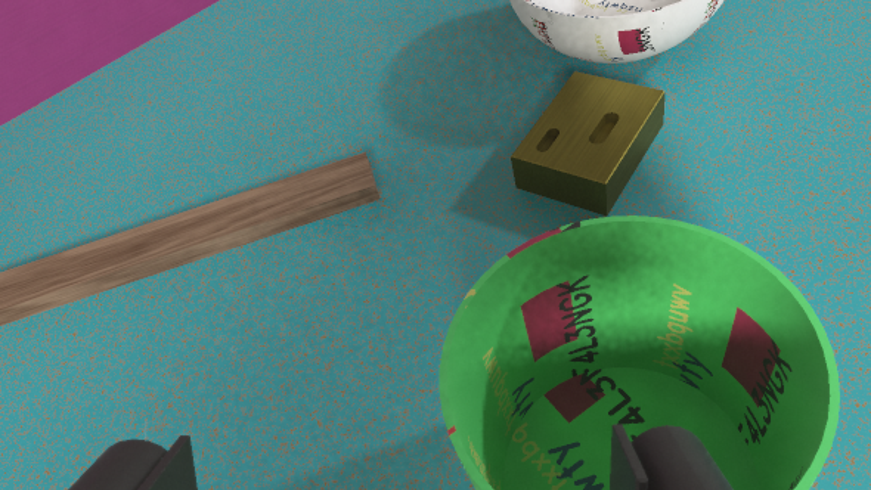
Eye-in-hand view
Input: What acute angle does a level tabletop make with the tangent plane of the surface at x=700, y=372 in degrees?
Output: 86 degrees
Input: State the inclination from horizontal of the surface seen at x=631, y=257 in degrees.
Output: 89 degrees
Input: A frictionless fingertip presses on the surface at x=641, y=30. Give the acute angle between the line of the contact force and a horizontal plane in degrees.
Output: 8 degrees
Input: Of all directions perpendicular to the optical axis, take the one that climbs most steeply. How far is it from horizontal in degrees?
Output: 42 degrees
